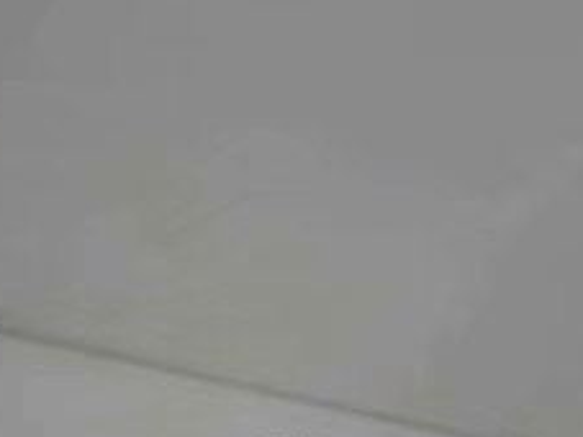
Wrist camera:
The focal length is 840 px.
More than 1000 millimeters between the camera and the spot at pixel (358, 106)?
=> No
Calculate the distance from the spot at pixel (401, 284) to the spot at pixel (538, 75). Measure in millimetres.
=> 167 millimeters
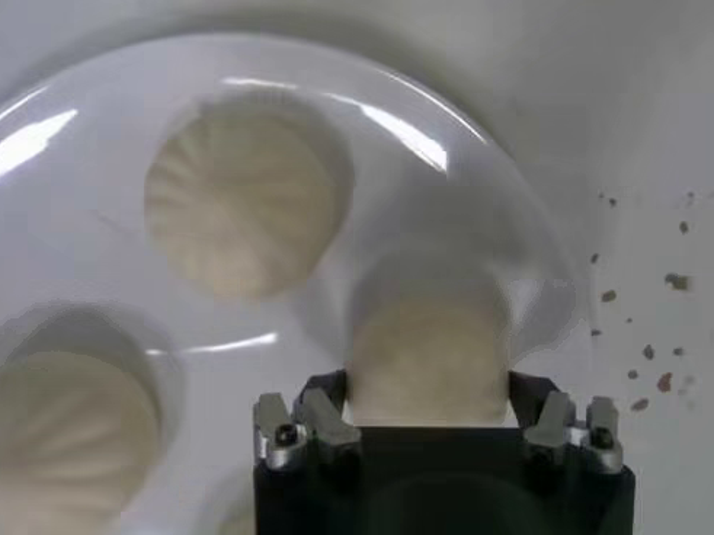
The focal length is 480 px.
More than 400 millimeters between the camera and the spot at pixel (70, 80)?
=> No
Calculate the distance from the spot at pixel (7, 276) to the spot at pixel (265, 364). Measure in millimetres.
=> 117 millimeters
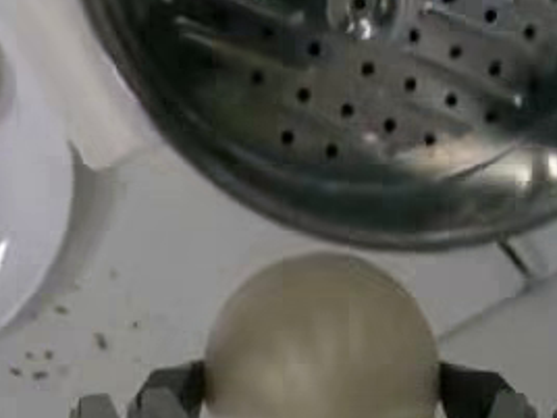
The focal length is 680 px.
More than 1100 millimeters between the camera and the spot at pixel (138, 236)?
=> No
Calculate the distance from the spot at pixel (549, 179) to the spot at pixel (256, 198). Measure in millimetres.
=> 135 millimeters
